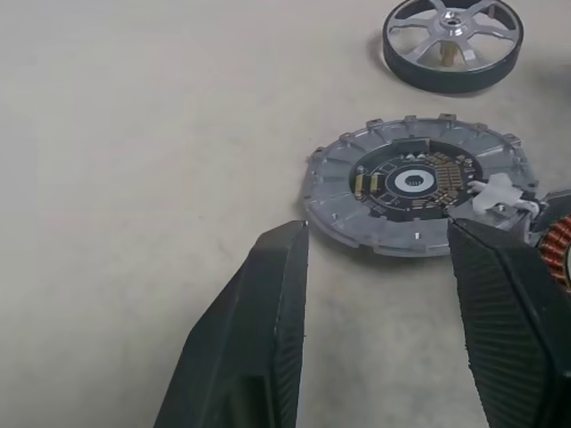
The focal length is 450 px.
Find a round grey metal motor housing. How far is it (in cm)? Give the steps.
Position in the image: (383, 190)
Edge pixels: (304, 190), (535, 181)
Apparent span = √((535 − 304)² + (190 − 181)²) = 231 px
Actual span ≈ 7.9 cm
Distance = focal length × actual span ÷ apparent span = 450 × 7.9 ÷ 231 = 15.4 cm
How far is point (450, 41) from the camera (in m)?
0.242
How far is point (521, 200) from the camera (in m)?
0.141
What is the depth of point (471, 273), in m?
0.095
